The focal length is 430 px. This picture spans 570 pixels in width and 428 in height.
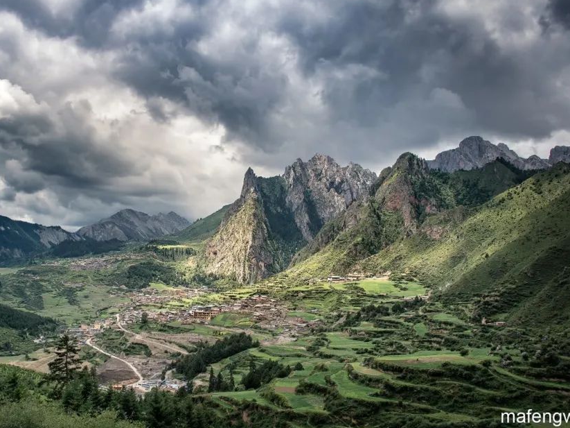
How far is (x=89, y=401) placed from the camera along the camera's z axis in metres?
63.8

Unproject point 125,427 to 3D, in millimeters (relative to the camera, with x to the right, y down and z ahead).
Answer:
(-19704, 26173, 53056)

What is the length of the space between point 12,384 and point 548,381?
78.8 m

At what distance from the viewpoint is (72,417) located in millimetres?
52920

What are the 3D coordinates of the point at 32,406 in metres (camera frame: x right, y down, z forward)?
(-30.33, 22.98, 50.88)

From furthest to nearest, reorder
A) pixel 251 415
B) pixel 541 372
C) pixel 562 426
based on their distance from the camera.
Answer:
pixel 251 415 > pixel 541 372 > pixel 562 426

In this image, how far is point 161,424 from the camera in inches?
2507

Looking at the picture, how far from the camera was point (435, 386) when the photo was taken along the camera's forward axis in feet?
220

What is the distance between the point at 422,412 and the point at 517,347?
1019 inches

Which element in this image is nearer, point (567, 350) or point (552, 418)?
point (552, 418)

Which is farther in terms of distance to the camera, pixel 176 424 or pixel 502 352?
pixel 502 352

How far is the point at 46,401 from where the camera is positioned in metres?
63.2

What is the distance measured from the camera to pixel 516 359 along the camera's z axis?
232 ft

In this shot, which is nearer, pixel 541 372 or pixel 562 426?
pixel 562 426

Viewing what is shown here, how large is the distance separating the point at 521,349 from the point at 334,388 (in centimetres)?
3174

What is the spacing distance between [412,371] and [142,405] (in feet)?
142

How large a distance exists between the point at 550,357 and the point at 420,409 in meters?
21.3

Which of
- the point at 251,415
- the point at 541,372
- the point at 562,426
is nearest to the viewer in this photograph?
the point at 562,426

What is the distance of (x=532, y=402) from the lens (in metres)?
59.8

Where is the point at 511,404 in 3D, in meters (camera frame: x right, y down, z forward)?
(30.01, 25.19, 60.35)

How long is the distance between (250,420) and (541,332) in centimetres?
5548

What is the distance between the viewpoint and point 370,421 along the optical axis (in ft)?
213

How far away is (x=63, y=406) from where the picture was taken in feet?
200
